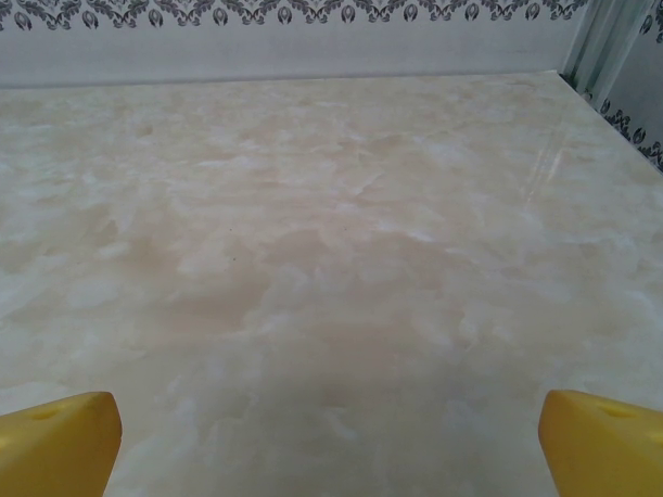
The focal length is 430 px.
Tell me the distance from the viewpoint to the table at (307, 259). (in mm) 236 millimeters
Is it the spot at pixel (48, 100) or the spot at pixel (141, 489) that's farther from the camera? the spot at pixel (48, 100)
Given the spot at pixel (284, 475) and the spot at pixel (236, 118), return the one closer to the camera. the spot at pixel (284, 475)
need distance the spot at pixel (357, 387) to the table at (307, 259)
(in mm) 79 millimeters
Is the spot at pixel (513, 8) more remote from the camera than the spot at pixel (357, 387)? yep
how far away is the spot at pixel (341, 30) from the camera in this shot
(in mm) 412 millimeters
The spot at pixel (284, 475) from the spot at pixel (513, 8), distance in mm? 449 millimeters
